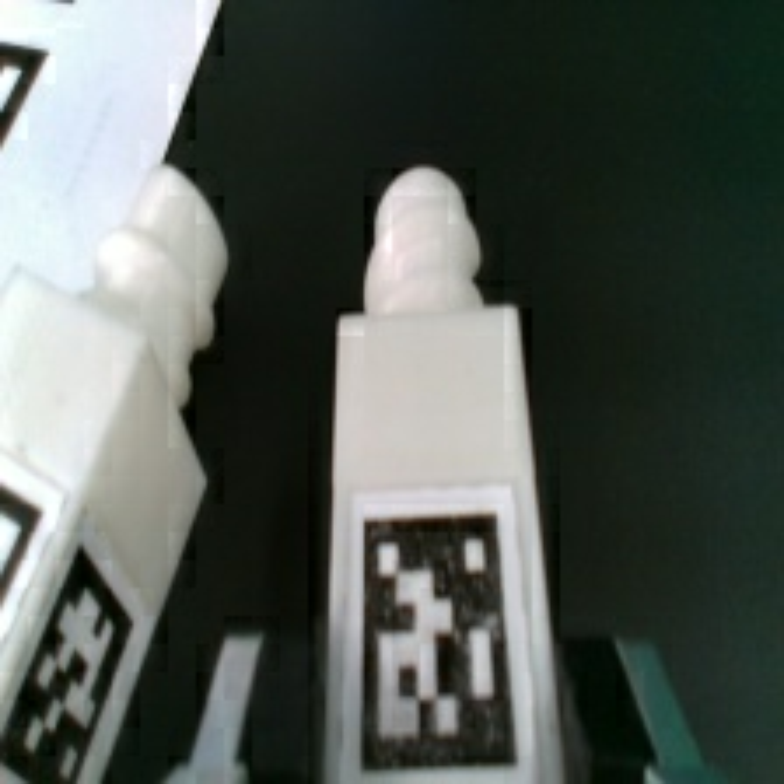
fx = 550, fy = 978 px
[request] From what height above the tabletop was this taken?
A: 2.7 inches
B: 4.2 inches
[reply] B
